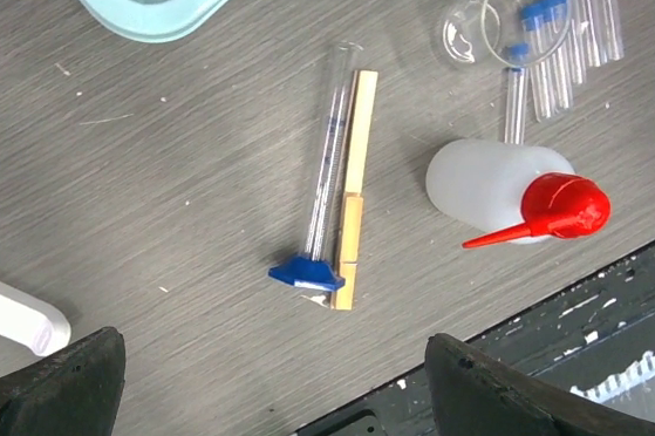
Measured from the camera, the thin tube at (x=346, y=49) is 33.9 cm away.
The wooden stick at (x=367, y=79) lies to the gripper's right.
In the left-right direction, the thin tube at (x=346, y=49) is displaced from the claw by 4.6 cm right.
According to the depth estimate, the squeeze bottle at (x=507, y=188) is 28.9 cm from the camera.
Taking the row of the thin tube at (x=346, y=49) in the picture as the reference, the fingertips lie below it.
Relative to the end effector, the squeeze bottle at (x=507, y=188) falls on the right.
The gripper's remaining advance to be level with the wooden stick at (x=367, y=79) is 24.6 cm.
